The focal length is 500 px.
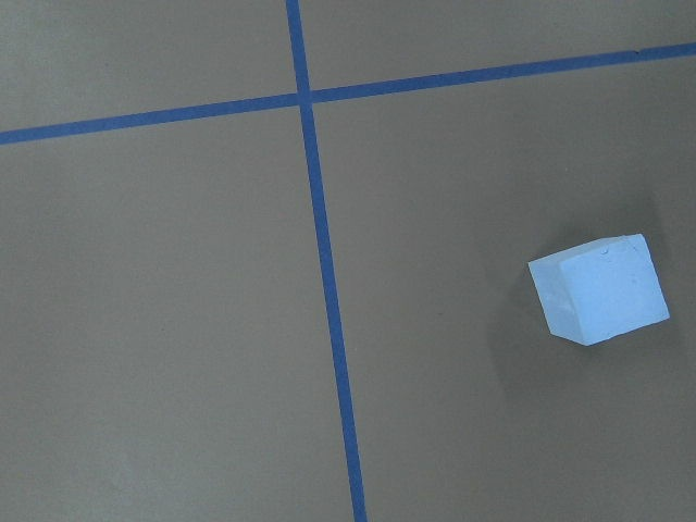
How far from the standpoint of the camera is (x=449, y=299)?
0.397m

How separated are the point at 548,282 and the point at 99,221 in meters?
0.345

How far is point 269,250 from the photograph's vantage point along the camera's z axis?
39.5 centimetres

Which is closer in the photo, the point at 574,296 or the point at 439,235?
the point at 574,296

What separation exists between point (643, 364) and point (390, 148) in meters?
0.263

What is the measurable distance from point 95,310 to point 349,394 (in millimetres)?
209

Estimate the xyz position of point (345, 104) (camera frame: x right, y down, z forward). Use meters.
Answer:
(-0.002, -0.125, 0.398)

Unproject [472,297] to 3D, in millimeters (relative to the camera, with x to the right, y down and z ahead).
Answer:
(98, 27, 397)

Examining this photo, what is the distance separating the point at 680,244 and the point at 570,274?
13.2 cm

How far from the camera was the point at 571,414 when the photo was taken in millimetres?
397

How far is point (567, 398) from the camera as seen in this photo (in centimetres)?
39.7

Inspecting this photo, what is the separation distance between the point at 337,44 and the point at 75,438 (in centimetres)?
37.0

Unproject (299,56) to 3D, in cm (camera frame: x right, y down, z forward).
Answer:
(-3.8, -16.3, 39.8)

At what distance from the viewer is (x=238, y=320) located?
39.4 centimetres

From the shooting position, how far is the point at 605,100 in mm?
400

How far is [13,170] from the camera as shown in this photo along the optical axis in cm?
39.4

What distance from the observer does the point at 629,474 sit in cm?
39.8

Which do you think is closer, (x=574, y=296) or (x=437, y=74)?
(x=574, y=296)

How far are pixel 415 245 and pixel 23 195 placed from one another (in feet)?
1.017

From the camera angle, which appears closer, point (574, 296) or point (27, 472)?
point (574, 296)

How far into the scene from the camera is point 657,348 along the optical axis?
1.306ft
